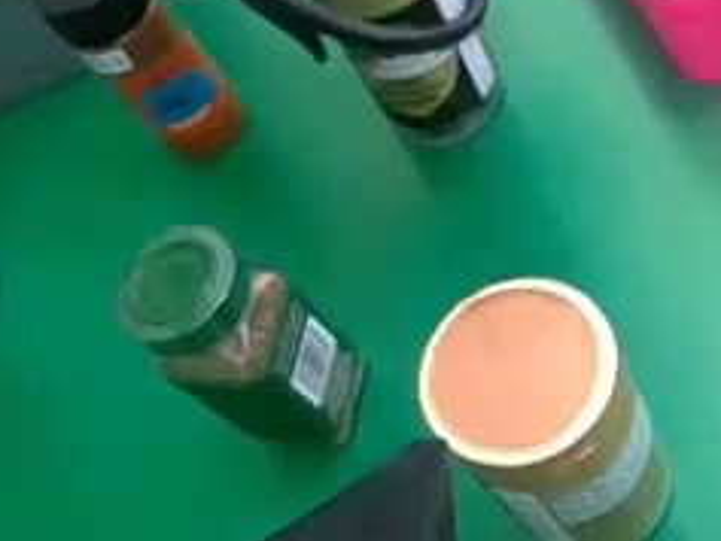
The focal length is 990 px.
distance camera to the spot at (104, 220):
541 mm.
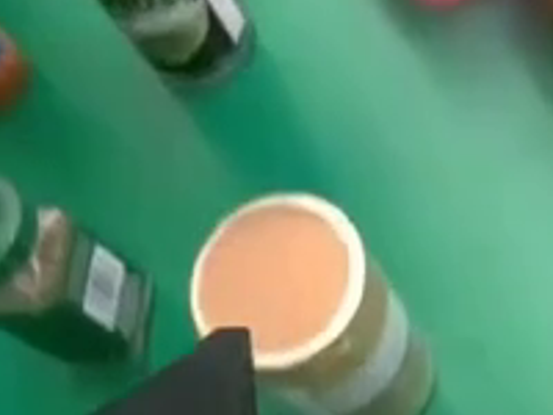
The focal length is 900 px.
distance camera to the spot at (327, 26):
472 mm.
